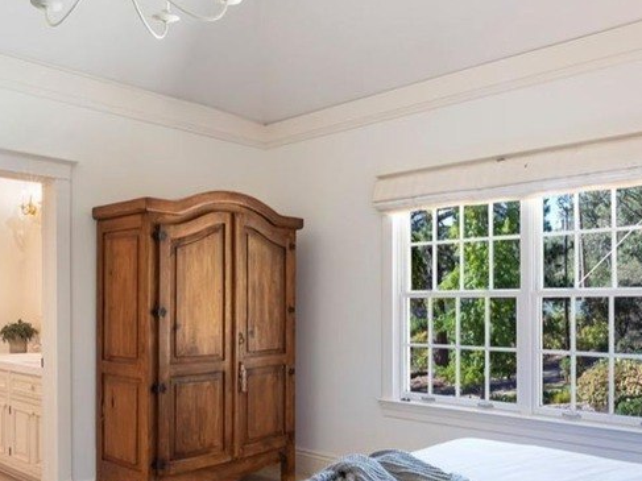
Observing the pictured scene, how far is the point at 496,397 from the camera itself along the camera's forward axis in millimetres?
3805

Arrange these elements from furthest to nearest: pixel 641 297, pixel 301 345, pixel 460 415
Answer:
pixel 301 345 → pixel 460 415 → pixel 641 297

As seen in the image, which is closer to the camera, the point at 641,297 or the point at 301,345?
the point at 641,297

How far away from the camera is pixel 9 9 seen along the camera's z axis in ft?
11.8

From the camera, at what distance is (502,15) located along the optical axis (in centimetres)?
356

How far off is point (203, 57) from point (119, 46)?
0.55m

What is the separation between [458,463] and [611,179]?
181 centimetres

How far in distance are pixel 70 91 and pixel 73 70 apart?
5.0 inches

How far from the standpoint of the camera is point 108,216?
4.01 metres

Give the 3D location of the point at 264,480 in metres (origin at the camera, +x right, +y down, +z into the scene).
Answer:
(-0.39, 1.73, 4.55)

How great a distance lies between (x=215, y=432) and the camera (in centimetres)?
391

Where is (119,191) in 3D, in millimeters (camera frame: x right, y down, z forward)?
(-1284, -297, 4272)

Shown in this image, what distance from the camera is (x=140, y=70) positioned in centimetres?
426

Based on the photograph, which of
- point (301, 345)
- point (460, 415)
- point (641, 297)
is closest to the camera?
point (641, 297)

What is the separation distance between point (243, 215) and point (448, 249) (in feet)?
4.34

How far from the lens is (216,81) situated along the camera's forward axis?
4.57 m

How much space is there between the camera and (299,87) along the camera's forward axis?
4.63 m

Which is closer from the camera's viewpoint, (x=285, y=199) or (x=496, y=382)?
(x=496, y=382)

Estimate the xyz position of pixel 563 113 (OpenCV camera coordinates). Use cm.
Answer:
(133, -68, 357)

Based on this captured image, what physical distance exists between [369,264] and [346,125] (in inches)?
39.0

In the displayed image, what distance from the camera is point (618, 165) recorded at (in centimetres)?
324

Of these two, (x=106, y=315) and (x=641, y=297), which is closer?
(x=641, y=297)

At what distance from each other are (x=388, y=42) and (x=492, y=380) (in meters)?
2.13
